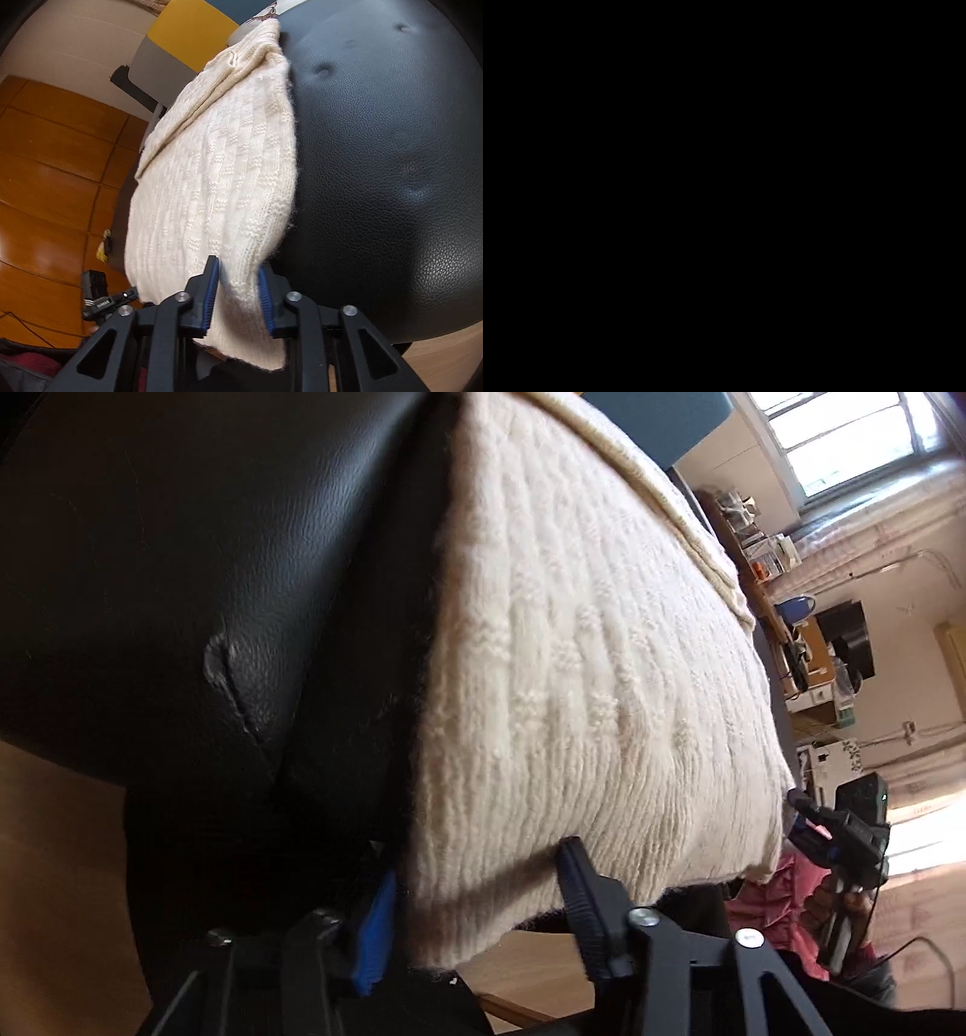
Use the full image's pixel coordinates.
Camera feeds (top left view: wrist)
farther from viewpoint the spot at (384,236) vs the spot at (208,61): the spot at (208,61)
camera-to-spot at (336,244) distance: 9.6 centimetres
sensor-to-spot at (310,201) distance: 11.8 centimetres
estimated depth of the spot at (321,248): 10.3 centimetres
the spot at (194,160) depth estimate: 22.8 centimetres
